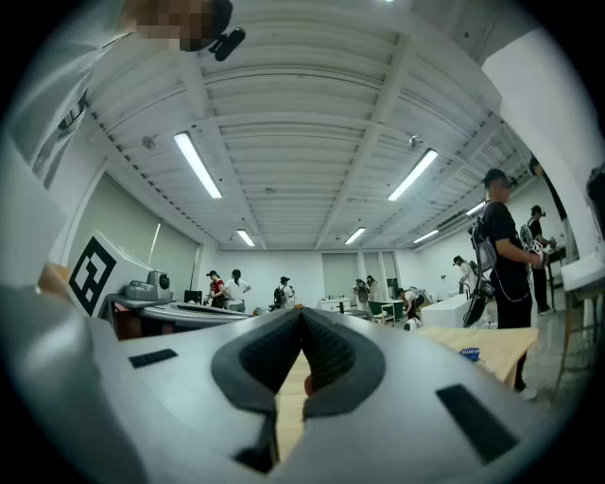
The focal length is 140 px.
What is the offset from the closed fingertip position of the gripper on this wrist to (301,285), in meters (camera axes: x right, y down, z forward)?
(0.011, 1.439, 4.441)

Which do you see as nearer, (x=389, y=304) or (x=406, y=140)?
(x=406, y=140)

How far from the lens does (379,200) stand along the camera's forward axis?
9.543 feet

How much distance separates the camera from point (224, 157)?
5.492 feet

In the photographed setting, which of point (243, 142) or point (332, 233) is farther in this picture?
point (332, 233)

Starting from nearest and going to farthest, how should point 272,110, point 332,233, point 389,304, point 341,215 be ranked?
point 272,110 → point 389,304 → point 341,215 → point 332,233

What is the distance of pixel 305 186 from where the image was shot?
2486 millimetres

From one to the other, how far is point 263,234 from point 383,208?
3.45 meters

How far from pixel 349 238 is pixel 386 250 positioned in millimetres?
1842

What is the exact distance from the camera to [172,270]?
9.659ft

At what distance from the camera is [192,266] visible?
147.93 inches

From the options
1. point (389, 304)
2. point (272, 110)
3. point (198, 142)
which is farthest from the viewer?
point (389, 304)

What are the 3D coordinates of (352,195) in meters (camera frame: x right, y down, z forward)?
(1.039, -0.919, 2.743)

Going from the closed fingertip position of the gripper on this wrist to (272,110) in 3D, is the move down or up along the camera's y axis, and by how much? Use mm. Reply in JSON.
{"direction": "up", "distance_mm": 1473}

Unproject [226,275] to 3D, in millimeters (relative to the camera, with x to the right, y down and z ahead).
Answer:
(-2558, 1209, 4517)

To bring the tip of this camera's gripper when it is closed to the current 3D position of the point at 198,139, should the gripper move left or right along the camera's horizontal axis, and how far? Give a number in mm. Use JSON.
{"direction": "left", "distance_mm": 1328}

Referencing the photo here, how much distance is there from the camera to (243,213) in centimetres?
293.4

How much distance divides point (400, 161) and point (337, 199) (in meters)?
1.31

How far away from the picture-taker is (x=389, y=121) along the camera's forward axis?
130.2 centimetres

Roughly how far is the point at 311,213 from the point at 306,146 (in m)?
1.74

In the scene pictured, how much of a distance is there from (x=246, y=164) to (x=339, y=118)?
56.00 inches

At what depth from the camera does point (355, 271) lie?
4787 millimetres

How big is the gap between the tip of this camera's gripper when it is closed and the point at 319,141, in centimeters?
205.8

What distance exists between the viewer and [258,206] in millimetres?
3001

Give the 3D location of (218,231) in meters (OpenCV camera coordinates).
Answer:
(-2.538, -0.287, 4.067)

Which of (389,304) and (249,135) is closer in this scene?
(249,135)

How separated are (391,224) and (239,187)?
12.912 ft
